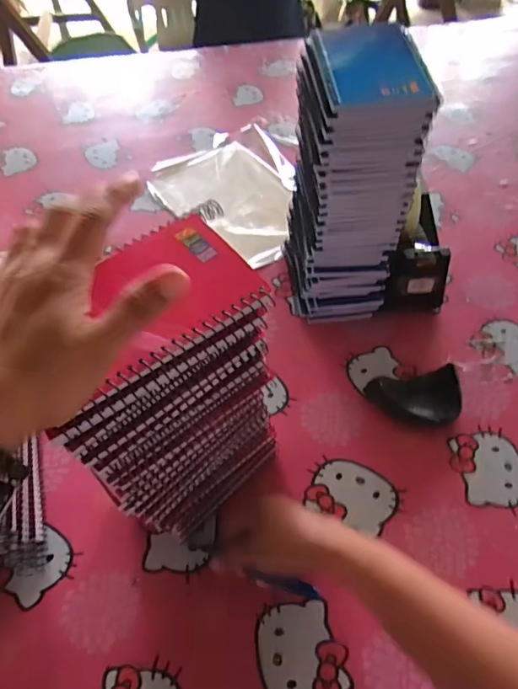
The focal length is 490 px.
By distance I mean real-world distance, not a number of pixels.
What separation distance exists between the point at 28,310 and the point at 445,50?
1.115m

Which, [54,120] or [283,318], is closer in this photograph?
[283,318]

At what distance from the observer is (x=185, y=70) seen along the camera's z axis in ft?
3.271

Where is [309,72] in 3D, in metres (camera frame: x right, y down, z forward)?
(0.045, -0.246, 0.441)

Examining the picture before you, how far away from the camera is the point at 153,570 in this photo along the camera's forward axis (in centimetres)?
45.3

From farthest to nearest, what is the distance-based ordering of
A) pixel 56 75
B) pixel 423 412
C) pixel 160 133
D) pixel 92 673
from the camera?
pixel 56 75, pixel 160 133, pixel 423 412, pixel 92 673

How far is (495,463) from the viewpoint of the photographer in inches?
19.98

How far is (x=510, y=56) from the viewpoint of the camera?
3.328 ft

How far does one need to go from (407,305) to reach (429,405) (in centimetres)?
15.9

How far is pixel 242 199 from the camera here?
74.9 cm

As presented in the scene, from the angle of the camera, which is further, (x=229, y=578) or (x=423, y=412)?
(x=423, y=412)

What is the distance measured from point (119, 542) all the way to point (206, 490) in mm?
116

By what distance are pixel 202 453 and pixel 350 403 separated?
23.0cm

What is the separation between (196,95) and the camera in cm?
93.8

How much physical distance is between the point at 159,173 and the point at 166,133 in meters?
0.123

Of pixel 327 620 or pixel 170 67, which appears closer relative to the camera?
pixel 327 620

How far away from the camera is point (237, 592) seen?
441 millimetres

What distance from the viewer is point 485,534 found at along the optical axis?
464 millimetres

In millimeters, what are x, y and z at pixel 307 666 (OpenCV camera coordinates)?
(41, 270, 410)

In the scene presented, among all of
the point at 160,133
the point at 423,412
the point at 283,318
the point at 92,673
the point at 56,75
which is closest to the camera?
the point at 92,673

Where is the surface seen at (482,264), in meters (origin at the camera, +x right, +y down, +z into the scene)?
(0.306, -0.109, 0.671)

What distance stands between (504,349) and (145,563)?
1.534 feet

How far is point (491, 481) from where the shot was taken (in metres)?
0.498
